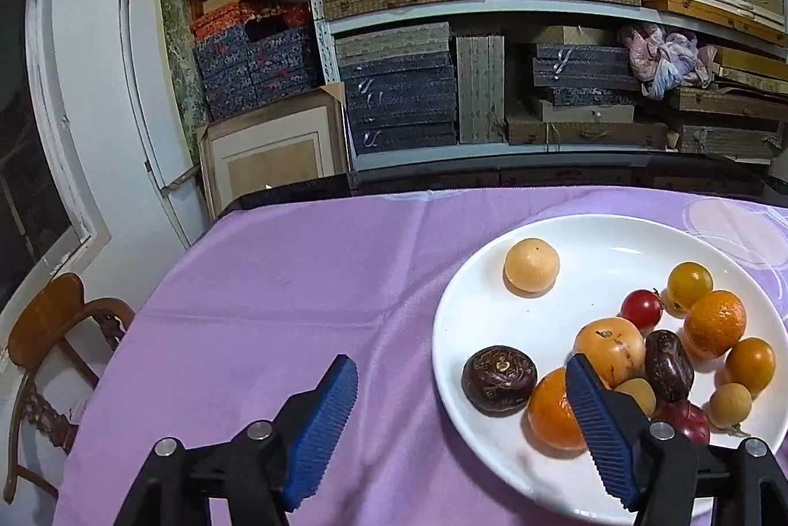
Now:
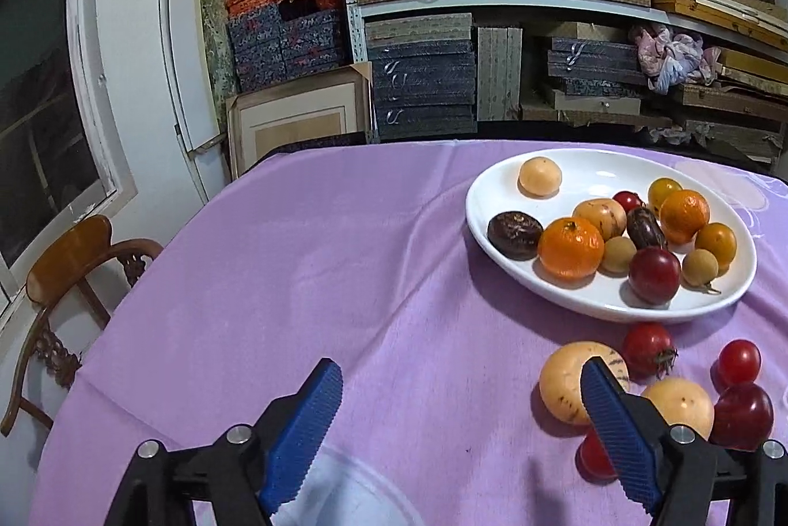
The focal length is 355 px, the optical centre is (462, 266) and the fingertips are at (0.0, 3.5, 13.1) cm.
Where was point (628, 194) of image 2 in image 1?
[644, 294]
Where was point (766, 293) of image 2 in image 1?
out of view
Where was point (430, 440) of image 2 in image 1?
out of view
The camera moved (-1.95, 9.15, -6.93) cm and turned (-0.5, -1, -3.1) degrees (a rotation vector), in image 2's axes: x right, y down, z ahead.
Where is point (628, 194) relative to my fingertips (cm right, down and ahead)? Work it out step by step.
Same point in image 1: (644, 294)
Lens distortion: too large to triangulate
Estimated depth ~ 29.3 cm
Right of the camera ~ 15.0 cm
Down from the camera ~ -6.6 cm
From the fingertips = (right, down, depth) - fingertips = (15.0, -6.6, 29.3) - (0.0, 3.5, 13.1) = (15.0, -10.1, 16.2) cm
Between the fingers? no
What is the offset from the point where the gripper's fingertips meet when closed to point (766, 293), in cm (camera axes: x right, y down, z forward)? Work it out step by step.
Same point in image 1: out of view, so can't triangulate
Estimated depth ~ 21.4 cm
Right of the camera ~ 25.3 cm
Down from the camera ~ 2.2 cm
From the fingertips = (right, down, depth) - fingertips = (25.3, 2.2, 21.4) - (0.0, 3.5, 13.1) = (25.3, -1.3, 8.3) cm
Between the fingers? no
